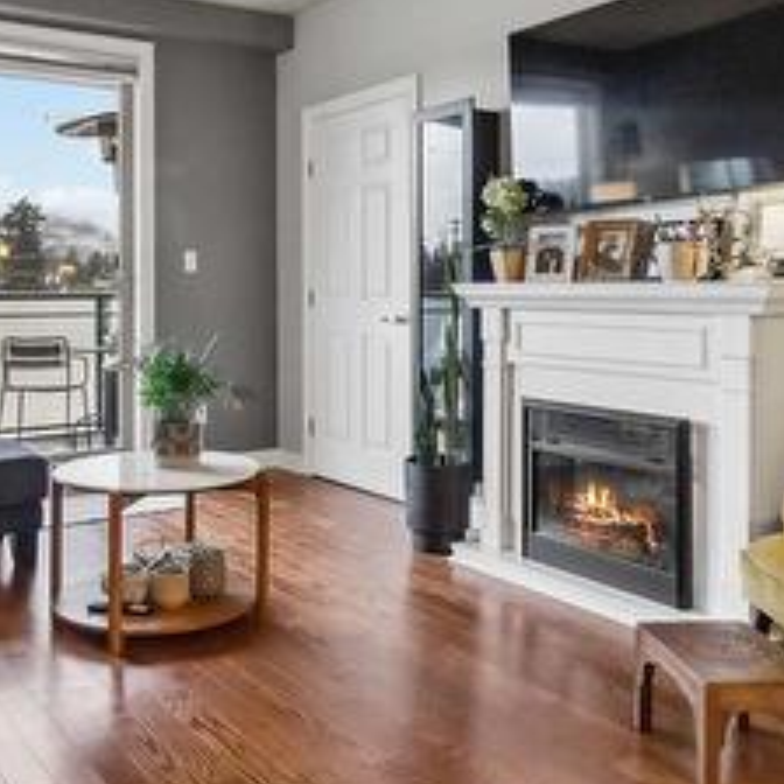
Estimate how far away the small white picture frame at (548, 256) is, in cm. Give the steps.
Opposite edges: (551, 225), (551, 282)
Real size ≈ 22.9 cm
Size in the image = 282 - 225 = 57 px
Focal length ≈ 970 px
Distance from the camera = focal length × real size / size in the image = 970 × 22.9 / 57 = 389.7 cm
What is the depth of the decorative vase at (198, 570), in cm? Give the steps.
Opposite edges: (200, 542), (200, 600)
Real size ≈ 19.5 cm
Size in the image = 600 - 542 = 58 px
Distance from the camera = focal length × real size / size in the image = 970 × 19.5 / 58 = 326.1 cm
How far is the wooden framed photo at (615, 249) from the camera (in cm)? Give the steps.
Opposite edges: (578, 249), (653, 249)
Real size ≈ 27.5 cm
Size in the image = 653 - 578 = 75 px
Distance from the camera = focal length × real size / size in the image = 970 × 27.5 / 75 = 355.7 cm
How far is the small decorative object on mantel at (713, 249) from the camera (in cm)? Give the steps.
Opposite edges: (714, 211), (714, 281)
Real size ≈ 23.3 cm
Size in the image = 281 - 211 = 70 px
Distance from the camera = focal length × real size / size in the image = 970 × 23.3 / 70 = 322.9 cm
